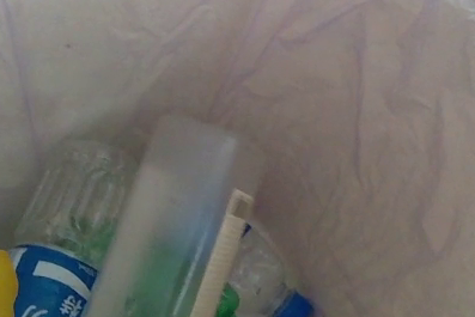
Q1. Shove the small blue-capped bottle at (292, 311) toward the blue label at (50, 314): does it go left or right in this picture?
A1. left

Q2. Working right-to-left across the frame, which of the small blue-capped bottle at (292, 311) and the blue label at (50, 314) gets handled last, the blue label at (50, 314) or the small blue-capped bottle at (292, 311)?
A2. the blue label

